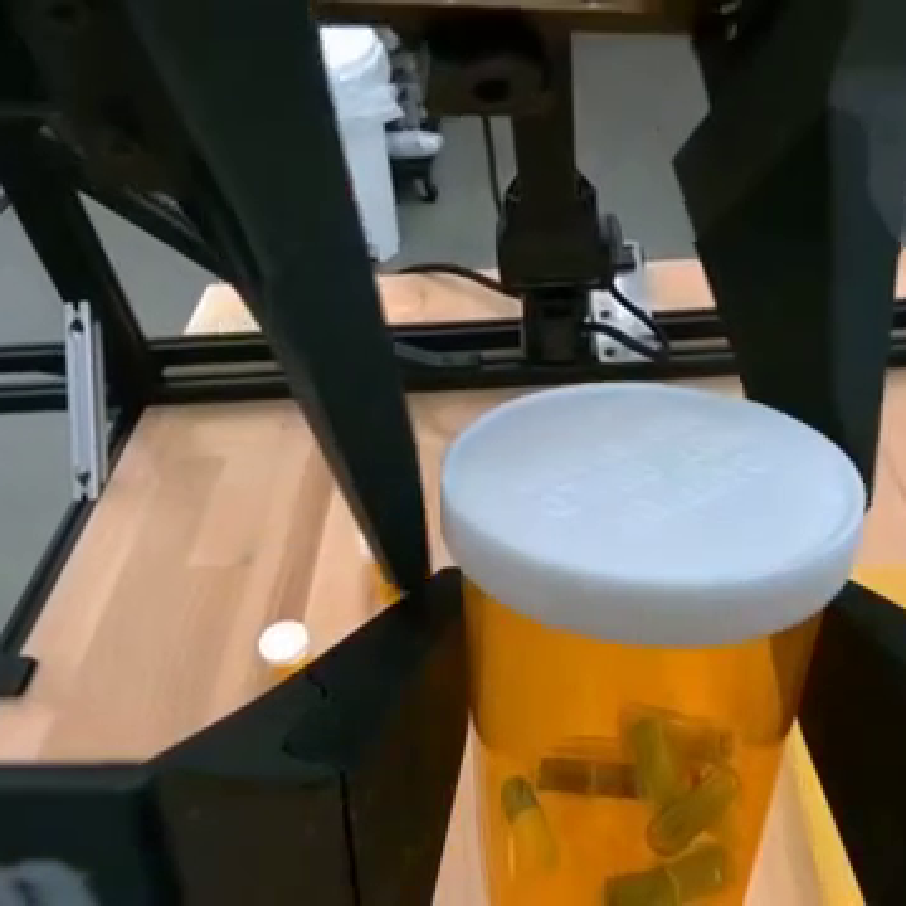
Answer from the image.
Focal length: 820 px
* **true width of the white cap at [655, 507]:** 1.6 inches
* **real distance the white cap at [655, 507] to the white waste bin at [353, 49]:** 91.4 inches
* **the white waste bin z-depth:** 82.1 inches
